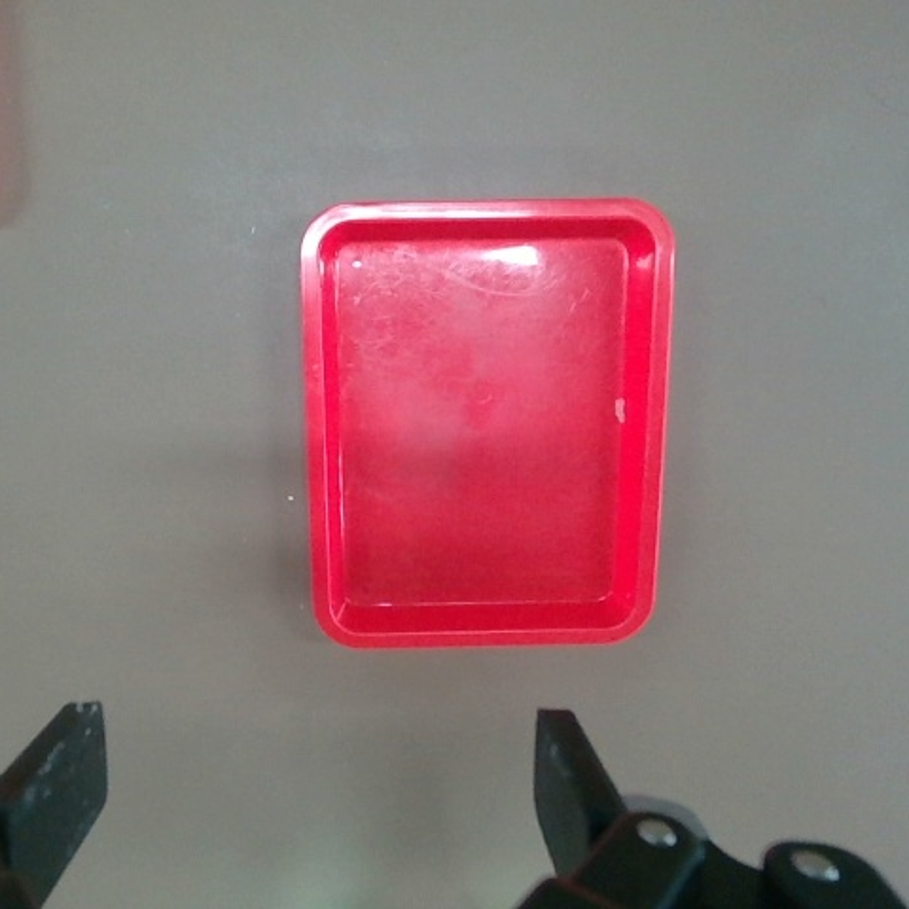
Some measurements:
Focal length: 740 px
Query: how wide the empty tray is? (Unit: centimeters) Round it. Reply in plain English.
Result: My estimate is 26 centimetres.
